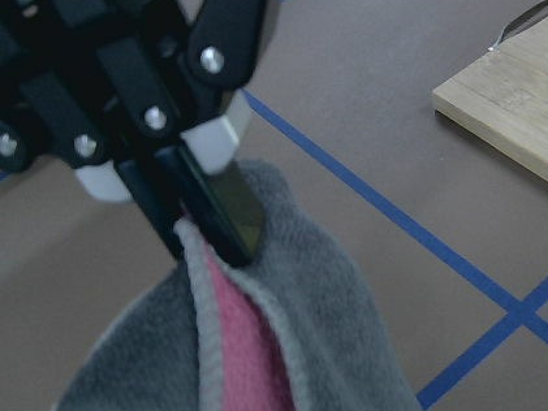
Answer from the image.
Q: Looking at this photo, is the surface at [432, 182] or the surface at [120, 29] farther from where the picture was taken?
A: Probably the surface at [432, 182].
Q: I want to know how far the surface at [275, 255] is from the camera.
A: Around 6.6 in.
Q: At what distance from the camera does the surface at [427, 51] appear?
A: Close to 19.7 in.
Q: I'd like to know which is nearer the camera: the surface at [410, 111] or the surface at [279, 24].
A: Should be the surface at [410, 111].
Q: What's the camera's distance to the surface at [449, 77]?
A: 18.6 in, roughly.
Q: How far are the surface at [275, 255] and the surface at [410, 111] from each other?
A: 12.7 in
Q: Let me check the distance from the surface at [449, 77] to the surface at [427, 51].
A: 1.6 in or so.
Q: For the log: distance between the surface at [432, 182] and the surface at [279, 24]?
A: Best guess: 10.3 in.
